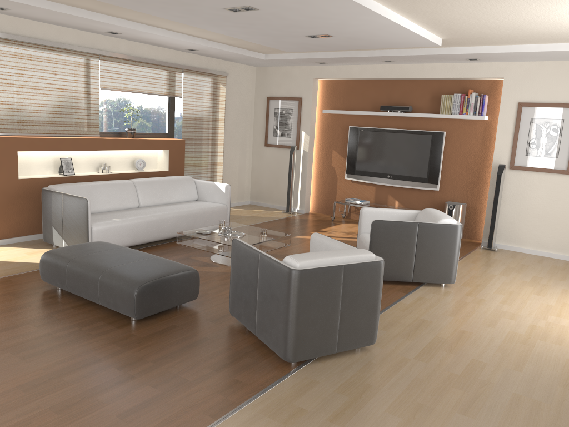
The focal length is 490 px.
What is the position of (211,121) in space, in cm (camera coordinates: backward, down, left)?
(-816, -152, 120)

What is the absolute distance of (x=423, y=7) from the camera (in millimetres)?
4287

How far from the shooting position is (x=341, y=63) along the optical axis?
7.74 metres

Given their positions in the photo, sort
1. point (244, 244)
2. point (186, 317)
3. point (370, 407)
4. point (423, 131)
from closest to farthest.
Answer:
point (370, 407), point (244, 244), point (186, 317), point (423, 131)

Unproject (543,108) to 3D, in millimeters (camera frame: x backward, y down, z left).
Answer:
(-6365, -1360, -3349)

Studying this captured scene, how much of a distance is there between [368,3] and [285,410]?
3210mm

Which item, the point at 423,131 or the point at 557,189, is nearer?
the point at 557,189

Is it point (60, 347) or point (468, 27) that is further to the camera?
point (468, 27)

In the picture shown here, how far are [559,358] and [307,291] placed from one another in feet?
6.40

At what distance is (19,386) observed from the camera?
108 inches

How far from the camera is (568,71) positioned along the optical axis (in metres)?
6.18

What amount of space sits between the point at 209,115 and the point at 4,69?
3.27 metres

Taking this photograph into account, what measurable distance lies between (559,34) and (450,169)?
2650 millimetres

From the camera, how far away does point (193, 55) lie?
7.63 metres

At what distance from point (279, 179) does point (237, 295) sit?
17.6 ft

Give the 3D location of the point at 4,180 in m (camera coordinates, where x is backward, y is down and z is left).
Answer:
(-5.49, -0.37, 3.12)

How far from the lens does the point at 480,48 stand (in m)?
5.99

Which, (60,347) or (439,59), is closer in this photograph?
(60,347)

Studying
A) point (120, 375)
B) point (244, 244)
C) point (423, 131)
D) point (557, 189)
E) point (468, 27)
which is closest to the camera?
point (120, 375)

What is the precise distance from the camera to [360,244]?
5367 millimetres

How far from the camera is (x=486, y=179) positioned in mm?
7110

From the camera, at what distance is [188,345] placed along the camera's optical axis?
337cm

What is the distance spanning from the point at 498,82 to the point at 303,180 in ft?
11.2
